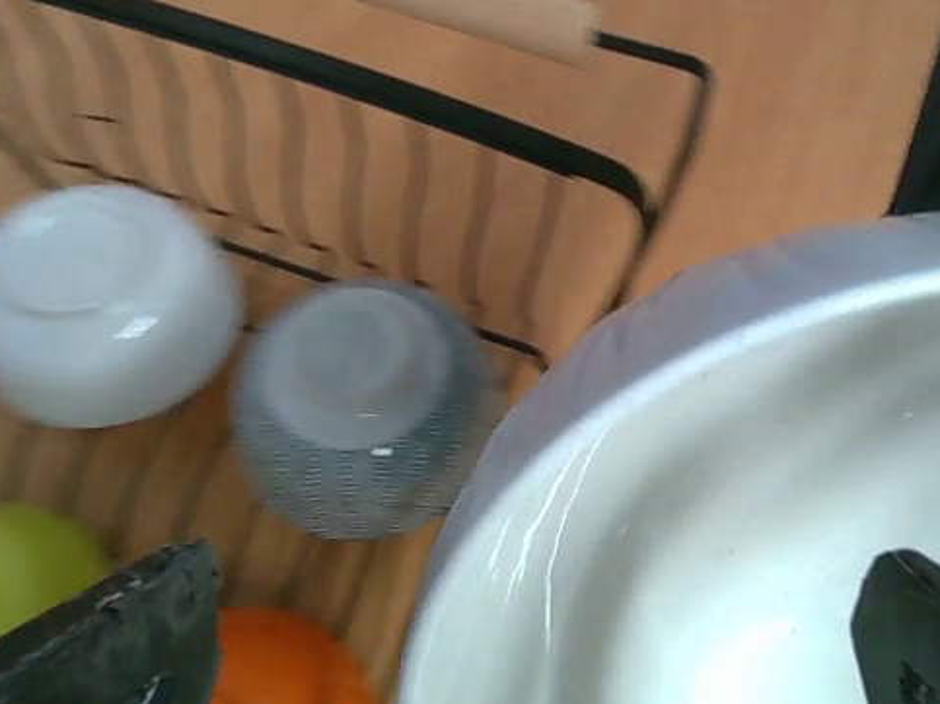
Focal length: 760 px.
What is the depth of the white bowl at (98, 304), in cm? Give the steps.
Real size ≈ 10.1 cm
Opposite edges: (43, 196), (152, 415)
Size in pixels = √((152 - 43)² + (415 - 196)²) = 245 px
Distance from the camera = focal length × real size / size in pixels = 760 × 10.1 / 245 = 31.3 cm
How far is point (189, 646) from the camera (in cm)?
8.7
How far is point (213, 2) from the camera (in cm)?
46.5
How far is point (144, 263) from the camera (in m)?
0.31
